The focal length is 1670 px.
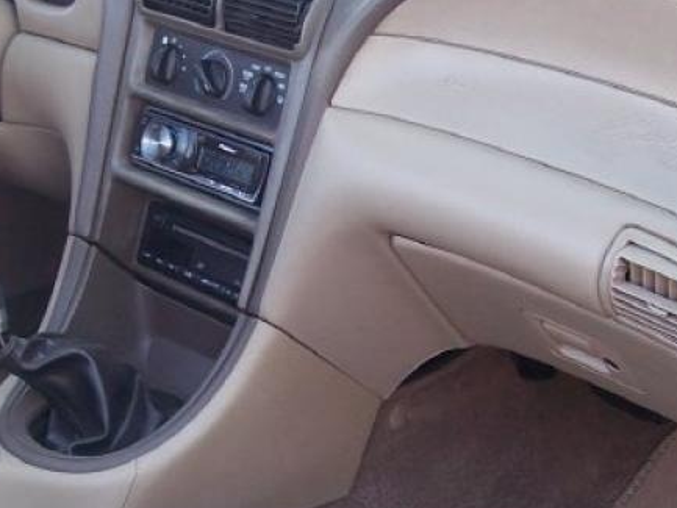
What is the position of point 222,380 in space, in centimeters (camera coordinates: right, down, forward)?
(-16, 18, 235)

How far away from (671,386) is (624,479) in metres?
0.63

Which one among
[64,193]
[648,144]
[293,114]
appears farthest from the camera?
[64,193]

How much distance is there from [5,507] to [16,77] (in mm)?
745

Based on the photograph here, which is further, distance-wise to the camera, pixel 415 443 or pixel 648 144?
pixel 415 443

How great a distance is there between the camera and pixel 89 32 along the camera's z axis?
2.52 meters

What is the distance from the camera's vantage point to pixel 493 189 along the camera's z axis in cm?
198

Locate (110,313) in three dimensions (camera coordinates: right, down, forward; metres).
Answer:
(-0.35, 0.09, 2.58)

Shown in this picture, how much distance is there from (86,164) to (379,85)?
601 mm

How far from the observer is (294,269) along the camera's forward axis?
2.27m

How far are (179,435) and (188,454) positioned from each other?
0.03m

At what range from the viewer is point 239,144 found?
7.65ft

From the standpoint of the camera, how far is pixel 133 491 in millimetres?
2282

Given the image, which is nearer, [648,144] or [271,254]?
[648,144]

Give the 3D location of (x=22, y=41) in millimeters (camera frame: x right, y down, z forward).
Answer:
(-499, -336, 2641)

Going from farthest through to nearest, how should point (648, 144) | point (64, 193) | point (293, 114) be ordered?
point (64, 193), point (293, 114), point (648, 144)

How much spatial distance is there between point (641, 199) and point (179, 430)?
805 mm

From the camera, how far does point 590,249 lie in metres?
1.88

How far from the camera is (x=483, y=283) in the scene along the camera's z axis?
212cm

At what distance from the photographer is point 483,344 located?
7.86 ft

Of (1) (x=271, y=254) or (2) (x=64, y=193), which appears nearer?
(1) (x=271, y=254)

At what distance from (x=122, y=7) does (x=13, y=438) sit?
65 centimetres

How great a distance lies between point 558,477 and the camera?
2.63 meters
